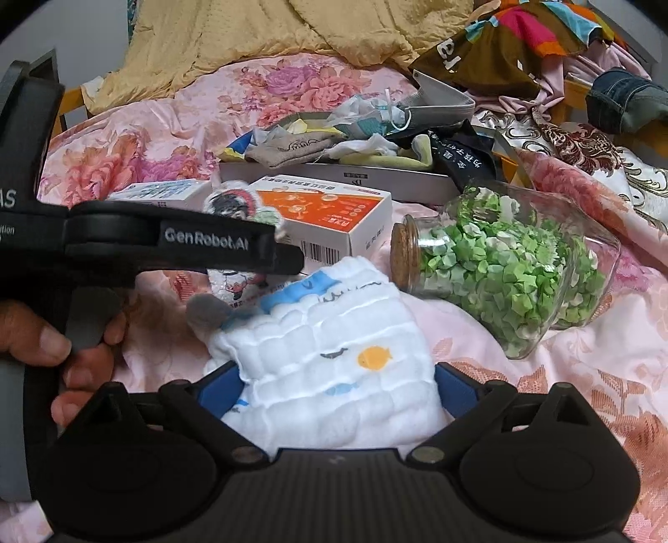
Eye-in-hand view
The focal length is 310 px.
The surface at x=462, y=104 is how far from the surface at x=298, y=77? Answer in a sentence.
As the crow flies, the surface at x=298, y=77 to the surface at x=462, y=104 is 507 millimeters.
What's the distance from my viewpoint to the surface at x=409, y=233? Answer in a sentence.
In this image, the depth of the surface at x=409, y=233 is roughly 194 millimeters.
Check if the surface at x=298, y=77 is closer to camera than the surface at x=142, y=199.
No.
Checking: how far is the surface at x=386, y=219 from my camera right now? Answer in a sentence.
In camera coordinates, the surface at x=386, y=219 has a depth of 237 millimeters.
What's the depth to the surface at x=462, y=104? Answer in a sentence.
The distance from the camera to the surface at x=462, y=104 is 282 millimeters.
